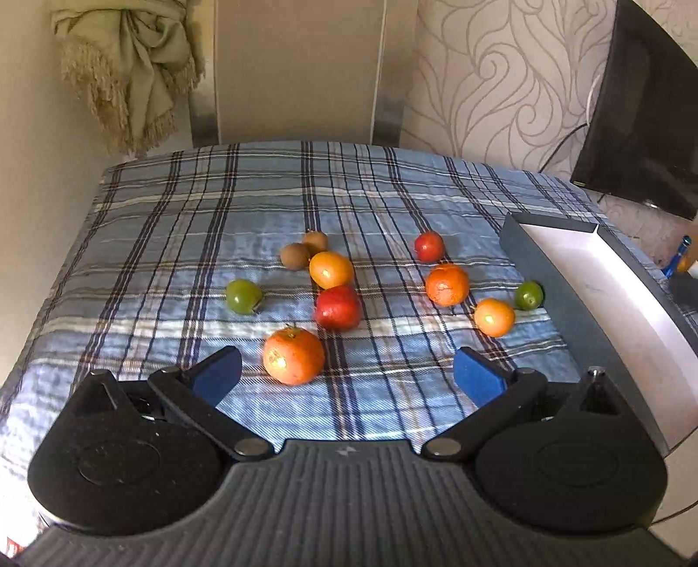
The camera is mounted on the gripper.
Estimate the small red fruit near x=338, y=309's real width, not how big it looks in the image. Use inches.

1.3 in

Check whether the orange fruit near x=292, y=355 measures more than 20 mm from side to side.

yes

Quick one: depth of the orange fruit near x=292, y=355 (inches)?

7.5 in

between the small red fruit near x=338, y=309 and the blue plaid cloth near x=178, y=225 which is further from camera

the blue plaid cloth

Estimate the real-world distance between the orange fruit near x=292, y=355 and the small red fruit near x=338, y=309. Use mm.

53 mm

